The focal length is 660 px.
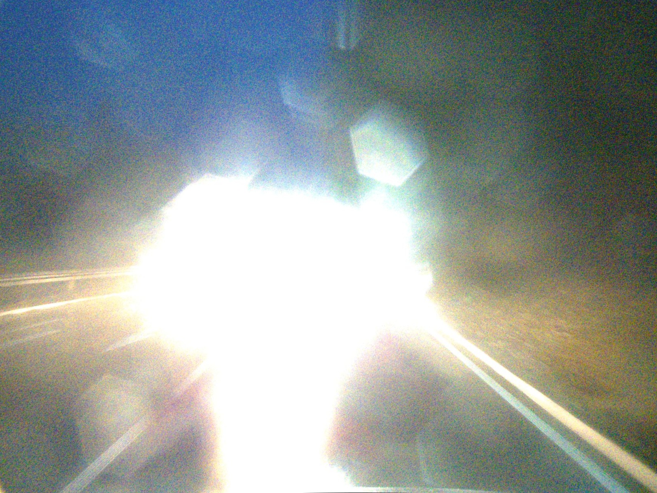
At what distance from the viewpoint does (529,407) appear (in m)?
6.48

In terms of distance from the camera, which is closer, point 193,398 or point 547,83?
point 193,398

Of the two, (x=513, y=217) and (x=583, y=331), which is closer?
(x=583, y=331)

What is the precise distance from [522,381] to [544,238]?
8.17 meters

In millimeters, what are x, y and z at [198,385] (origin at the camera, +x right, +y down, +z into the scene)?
(-1500, 1536, 7751)

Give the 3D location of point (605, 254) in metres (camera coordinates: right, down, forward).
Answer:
(5.02, 0.13, 11.81)

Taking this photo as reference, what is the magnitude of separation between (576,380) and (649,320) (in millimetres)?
1726

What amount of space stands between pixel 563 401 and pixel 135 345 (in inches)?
280

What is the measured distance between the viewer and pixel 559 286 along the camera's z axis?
12200 millimetres

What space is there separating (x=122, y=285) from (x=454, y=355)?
1533 centimetres

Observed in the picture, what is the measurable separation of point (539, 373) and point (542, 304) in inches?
171

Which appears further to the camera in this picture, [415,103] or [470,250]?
[415,103]

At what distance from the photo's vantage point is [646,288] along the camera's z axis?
9060mm

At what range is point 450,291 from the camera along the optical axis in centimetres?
1747

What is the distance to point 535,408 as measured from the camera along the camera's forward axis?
253 inches

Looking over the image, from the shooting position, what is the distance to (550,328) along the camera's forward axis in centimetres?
1030

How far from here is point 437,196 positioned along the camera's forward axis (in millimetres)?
37136

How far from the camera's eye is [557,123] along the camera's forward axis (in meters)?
17.1

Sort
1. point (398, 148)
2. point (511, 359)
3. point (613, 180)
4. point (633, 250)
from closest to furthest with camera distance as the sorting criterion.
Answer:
1. point (511, 359)
2. point (633, 250)
3. point (613, 180)
4. point (398, 148)

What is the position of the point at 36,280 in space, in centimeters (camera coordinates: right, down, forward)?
(-746, 84, 1729)

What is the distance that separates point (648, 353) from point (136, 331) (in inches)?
315

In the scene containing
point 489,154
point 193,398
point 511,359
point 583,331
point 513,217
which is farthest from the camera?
point 489,154

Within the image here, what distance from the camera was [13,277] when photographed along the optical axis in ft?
53.7
